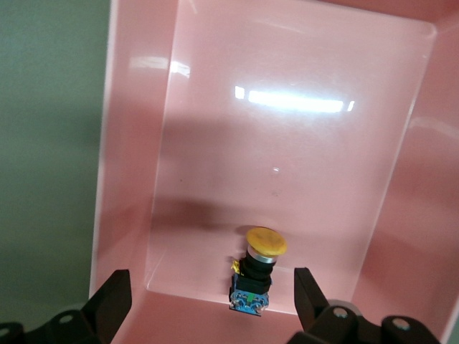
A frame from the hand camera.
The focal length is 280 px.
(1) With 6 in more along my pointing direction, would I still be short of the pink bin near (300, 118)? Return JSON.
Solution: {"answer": false}
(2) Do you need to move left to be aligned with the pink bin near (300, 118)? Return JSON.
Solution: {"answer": false}
